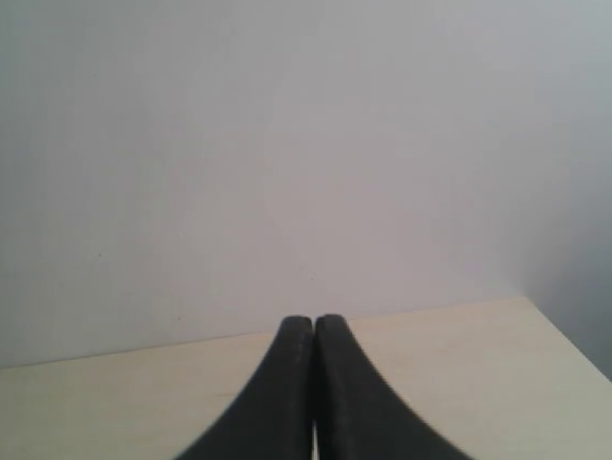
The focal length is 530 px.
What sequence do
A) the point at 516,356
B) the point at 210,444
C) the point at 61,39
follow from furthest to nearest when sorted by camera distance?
the point at 516,356 > the point at 61,39 > the point at 210,444

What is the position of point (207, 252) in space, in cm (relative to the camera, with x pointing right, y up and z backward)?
(-14.6, -3.4, -79.5)

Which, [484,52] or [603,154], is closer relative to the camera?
[484,52]

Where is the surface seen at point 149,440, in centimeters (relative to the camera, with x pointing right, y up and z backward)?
(-18.8, -25.2, -66.1)

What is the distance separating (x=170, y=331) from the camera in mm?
841

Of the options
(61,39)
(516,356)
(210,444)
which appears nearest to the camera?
(210,444)

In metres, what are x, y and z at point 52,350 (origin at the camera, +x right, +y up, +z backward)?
(-0.388, -0.184, -0.838)

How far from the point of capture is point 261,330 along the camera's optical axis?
33.69 inches

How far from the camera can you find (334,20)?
676mm

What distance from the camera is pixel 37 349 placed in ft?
2.74

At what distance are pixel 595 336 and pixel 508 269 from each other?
0.753 ft

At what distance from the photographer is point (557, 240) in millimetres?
845

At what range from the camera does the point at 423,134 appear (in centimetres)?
75.0

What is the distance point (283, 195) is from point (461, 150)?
0.26m

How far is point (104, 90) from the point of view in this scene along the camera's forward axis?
2.269ft

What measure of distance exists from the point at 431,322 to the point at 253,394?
2.600 feet

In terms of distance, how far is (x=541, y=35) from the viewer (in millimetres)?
708

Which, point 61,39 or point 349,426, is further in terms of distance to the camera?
point 61,39

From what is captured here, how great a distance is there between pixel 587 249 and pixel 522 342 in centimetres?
20.4

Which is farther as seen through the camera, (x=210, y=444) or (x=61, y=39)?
(x=61, y=39)

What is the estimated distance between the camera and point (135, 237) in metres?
0.78

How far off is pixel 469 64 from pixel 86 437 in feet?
2.24

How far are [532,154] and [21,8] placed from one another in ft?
2.31
